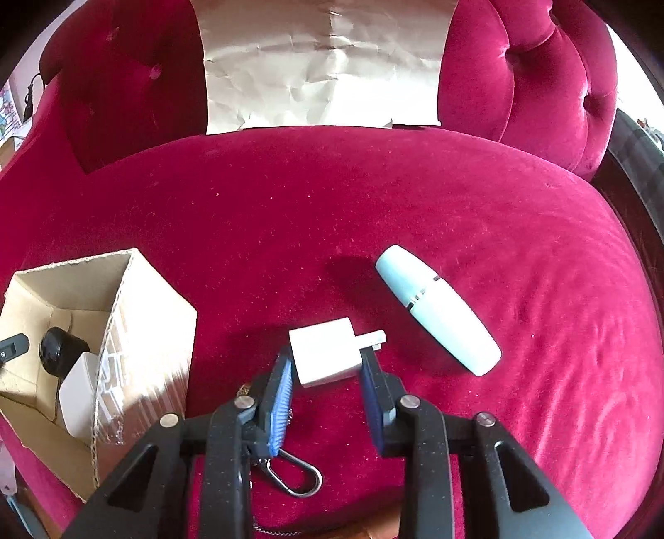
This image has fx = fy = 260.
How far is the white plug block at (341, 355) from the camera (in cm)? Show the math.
Real size ≈ 2.7 cm
Edge pixels: (333, 320), (346, 377)
Size in pixels = sqrt((346 - 333)^2 + (377 - 320)^2) = 58 px
Distance = focal length * real size / size in pixels = 260 * 2.7 / 58 = 12.1 cm
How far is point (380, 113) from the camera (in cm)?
25.4
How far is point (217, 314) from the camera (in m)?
0.150
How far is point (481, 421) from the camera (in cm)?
6.3
